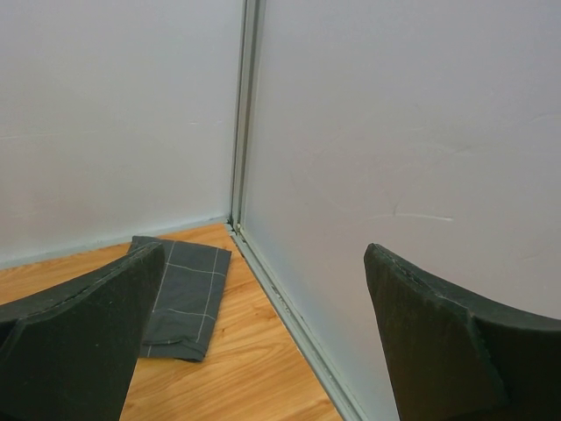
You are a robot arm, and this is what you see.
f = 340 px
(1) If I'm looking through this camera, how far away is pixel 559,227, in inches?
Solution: Around 10.2 in.
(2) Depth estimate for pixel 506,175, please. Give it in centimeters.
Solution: The depth is 28.6 cm.
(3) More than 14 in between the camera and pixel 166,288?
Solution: Yes
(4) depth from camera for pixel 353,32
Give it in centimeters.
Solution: Looks like 41.2 cm.
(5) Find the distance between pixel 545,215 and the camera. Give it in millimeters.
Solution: Around 265 mm.
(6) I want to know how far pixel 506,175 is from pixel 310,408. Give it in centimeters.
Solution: The distance is about 40.5 cm.
